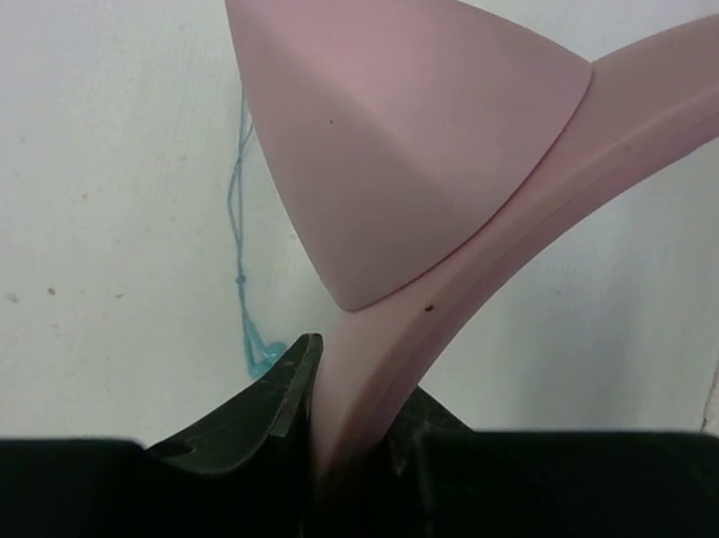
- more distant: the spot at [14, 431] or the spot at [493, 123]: the spot at [14, 431]
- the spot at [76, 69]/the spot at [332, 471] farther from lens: the spot at [76, 69]
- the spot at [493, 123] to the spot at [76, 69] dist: 39.0 cm
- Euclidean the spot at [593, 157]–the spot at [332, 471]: 5.8 cm
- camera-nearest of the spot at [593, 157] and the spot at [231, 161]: the spot at [593, 157]
